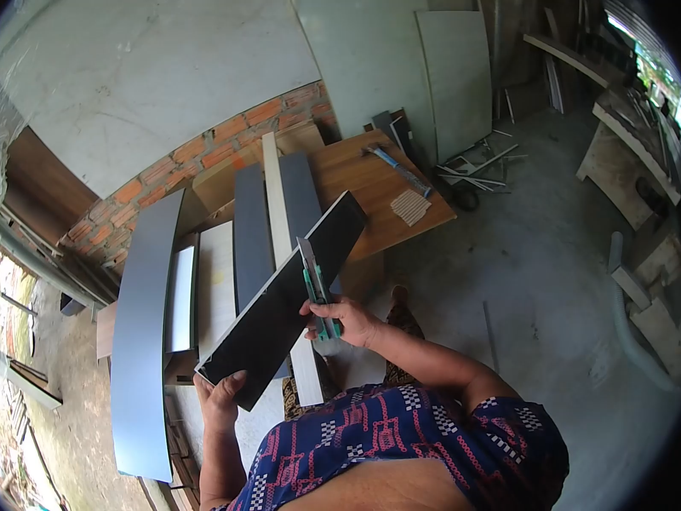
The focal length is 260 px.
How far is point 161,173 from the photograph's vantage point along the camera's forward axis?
3.096 feet

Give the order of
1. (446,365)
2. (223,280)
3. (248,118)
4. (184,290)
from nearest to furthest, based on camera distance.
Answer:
(446,365), (184,290), (223,280), (248,118)

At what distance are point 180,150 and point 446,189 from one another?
4.840 ft

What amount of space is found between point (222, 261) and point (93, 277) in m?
1.153

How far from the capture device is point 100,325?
2.370 feet

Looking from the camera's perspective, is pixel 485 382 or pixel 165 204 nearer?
pixel 485 382

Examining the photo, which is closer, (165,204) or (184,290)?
(184,290)

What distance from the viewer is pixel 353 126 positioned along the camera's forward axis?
1076 millimetres

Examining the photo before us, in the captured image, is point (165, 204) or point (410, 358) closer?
point (410, 358)

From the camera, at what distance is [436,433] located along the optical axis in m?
0.197

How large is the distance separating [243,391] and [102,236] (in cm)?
133.3

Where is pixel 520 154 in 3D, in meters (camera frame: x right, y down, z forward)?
(1.552, -0.820, 1.711)

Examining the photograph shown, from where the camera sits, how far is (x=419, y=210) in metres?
0.684

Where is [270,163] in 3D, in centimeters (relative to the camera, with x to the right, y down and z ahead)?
(-23.8, -31.8, 84.4)

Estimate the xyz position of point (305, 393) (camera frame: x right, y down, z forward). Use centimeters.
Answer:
(-6.7, 29.1, 49.5)

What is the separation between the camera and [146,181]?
36.47 inches

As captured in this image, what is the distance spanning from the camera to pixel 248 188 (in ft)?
2.679

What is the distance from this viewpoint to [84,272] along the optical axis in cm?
96.2

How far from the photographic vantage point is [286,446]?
23.9cm

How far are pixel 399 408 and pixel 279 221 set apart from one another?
58.1 cm

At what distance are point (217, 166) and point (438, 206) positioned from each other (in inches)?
38.67

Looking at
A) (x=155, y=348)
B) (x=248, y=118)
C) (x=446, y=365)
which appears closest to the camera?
(x=446, y=365)

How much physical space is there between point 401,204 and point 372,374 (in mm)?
733
